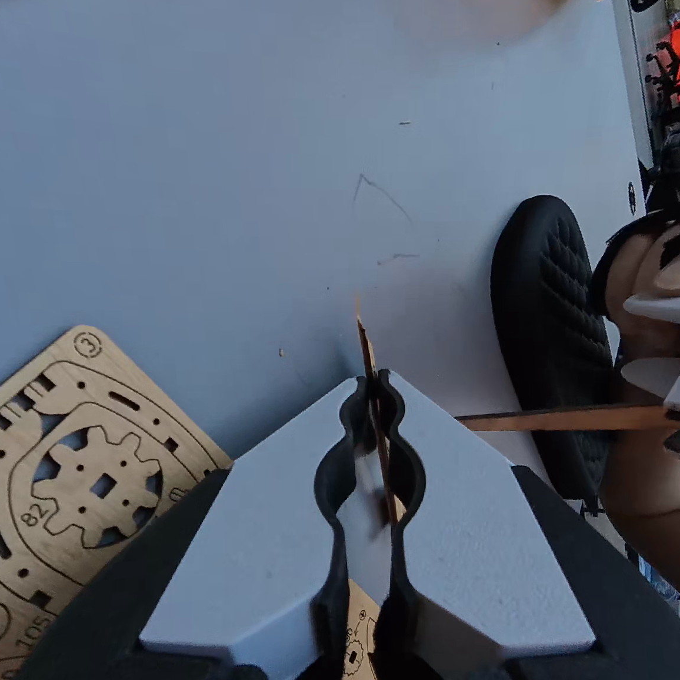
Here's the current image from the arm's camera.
**Question:** Of the two, the point at 567,27 and the point at 5,557, which is closest to the camera?
**Answer:** point at 5,557

**Question:** Need depth of the point at 145,198 from the camera. In m, please. Just the number.
**Answer:** 0.113

**Question:** Say the depth of the point at 585,384. In m, please. Just the number.
**Answer:** 0.280

**Question:** Is the point at 300,278 more in the foreground than the point at 25,410?
**Answer:** no

**Question:** How much distance lies between the point at 567,27 and the point at 145,198, point to point? In m, please. Just the number.
**Answer:** 0.402

**Question:** Looking at this photo, what's the depth of the point at 89,313? In m, please. Just the number.
**Answer:** 0.100

